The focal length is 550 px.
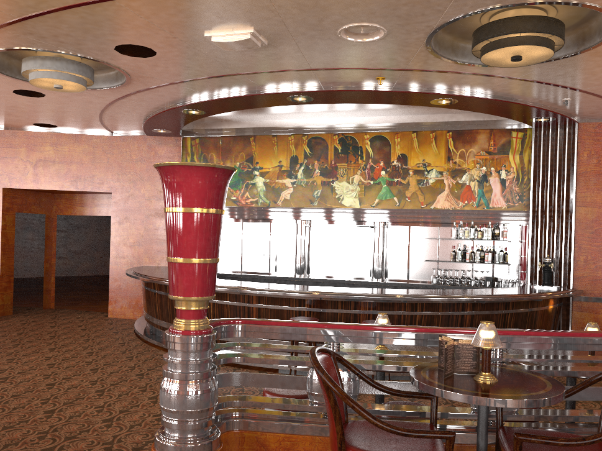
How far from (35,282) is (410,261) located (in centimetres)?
1310

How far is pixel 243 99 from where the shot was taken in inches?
296

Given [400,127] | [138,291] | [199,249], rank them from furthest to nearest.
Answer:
[138,291] > [400,127] > [199,249]

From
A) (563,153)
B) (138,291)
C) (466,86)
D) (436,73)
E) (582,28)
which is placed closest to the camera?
(582,28)

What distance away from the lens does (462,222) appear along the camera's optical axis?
9.13 metres

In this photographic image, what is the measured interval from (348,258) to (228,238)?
7.82 ft

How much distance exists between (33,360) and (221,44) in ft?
15.5

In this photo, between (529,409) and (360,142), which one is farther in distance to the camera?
(360,142)

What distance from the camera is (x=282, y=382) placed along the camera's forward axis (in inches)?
112

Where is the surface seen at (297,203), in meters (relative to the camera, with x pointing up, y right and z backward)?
(0.40, -0.07, -9.98)

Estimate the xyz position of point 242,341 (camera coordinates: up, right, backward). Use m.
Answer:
(-1.51, -0.76, -7.16)

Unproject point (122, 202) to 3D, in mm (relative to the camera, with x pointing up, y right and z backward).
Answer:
(452, -3472, -10716)

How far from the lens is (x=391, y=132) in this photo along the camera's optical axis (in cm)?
953

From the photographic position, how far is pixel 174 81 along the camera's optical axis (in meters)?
6.94

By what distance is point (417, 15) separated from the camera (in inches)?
185

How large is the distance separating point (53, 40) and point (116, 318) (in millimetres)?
6305

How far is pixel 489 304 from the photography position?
23.2ft

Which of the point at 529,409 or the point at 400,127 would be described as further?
the point at 400,127

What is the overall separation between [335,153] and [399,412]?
24.3ft

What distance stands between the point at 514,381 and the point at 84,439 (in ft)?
11.7

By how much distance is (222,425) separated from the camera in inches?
108

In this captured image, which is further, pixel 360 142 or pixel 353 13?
pixel 360 142

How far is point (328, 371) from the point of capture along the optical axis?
2.52 metres
